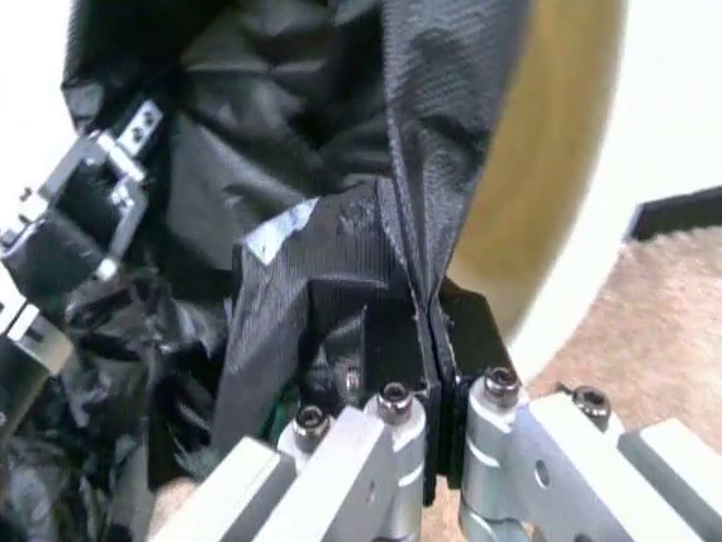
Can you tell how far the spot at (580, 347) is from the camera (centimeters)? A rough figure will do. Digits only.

54

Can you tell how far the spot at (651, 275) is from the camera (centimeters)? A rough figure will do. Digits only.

54

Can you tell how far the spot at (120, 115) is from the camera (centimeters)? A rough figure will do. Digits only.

22

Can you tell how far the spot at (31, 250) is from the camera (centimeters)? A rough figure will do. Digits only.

18

